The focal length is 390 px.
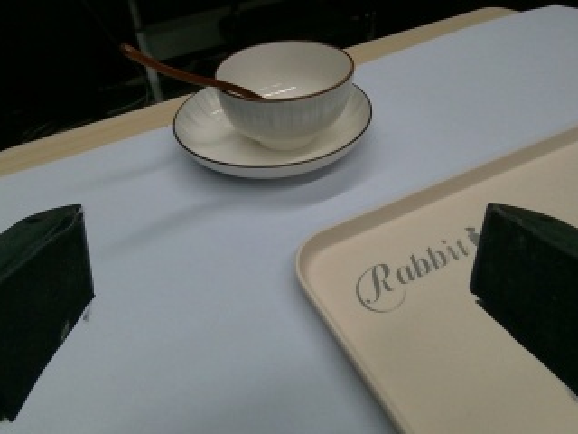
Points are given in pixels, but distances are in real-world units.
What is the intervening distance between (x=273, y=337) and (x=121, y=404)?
0.294 ft

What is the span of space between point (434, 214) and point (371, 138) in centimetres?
11.1

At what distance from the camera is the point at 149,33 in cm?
151.9

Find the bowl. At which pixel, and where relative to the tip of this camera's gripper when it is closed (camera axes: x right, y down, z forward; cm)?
(284, 82), offset (-0.4, -13.3, 25.3)

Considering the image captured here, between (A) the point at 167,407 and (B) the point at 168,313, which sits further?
(B) the point at 168,313

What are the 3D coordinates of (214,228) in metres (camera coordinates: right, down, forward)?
(-0.057, 0.009, 0.295)

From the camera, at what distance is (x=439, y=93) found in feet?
1.410

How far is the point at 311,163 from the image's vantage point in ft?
0.995

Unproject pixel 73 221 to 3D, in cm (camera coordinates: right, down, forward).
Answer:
(-4.6, 0.1, 7.9)

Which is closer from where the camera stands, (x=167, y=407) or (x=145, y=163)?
(x=167, y=407)

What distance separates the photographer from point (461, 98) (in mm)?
419

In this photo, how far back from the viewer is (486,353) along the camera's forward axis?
0.216 m

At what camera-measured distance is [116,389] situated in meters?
0.207

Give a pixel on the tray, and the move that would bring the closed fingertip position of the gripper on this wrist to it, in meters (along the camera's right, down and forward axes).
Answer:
(452,299), offset (0.097, 0.041, 0.127)

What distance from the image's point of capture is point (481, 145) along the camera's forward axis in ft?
1.175

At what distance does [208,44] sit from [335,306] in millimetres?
1661

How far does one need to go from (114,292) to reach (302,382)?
13.7cm

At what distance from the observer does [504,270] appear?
0.294ft

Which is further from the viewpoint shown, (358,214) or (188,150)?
(188,150)
